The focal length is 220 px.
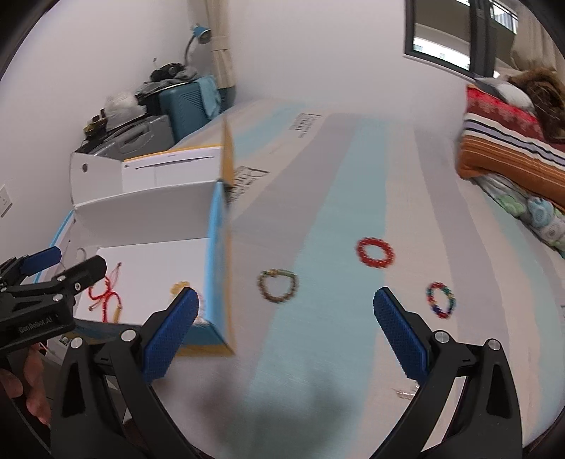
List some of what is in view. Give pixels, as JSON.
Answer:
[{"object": "folded striped blanket", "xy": [512, 155]}, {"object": "brown-green bead bracelet", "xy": [277, 286]}, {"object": "red bead bracelet", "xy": [374, 252]}]

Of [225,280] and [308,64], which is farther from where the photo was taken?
[308,64]

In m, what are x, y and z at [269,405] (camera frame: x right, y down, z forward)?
(-0.023, 0.207, 0.194)

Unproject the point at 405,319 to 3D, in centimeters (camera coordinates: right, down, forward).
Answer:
(5.1, 3.9, 7.9)

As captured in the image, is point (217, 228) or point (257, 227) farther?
point (257, 227)

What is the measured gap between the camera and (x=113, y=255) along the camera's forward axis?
345 mm

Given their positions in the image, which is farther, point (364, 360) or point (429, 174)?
point (429, 174)

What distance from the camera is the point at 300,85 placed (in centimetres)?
100.7

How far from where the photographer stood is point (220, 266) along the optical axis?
0.263m

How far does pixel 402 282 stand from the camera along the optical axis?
1.056 ft

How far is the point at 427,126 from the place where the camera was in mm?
894

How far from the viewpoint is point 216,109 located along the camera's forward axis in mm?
1061

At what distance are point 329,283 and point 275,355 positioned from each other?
0.449 feet

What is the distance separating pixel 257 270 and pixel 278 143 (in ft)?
1.872

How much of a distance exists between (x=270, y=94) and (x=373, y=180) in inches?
35.40

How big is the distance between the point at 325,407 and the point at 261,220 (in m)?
0.349

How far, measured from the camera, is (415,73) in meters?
0.747

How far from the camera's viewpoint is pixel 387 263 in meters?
0.353
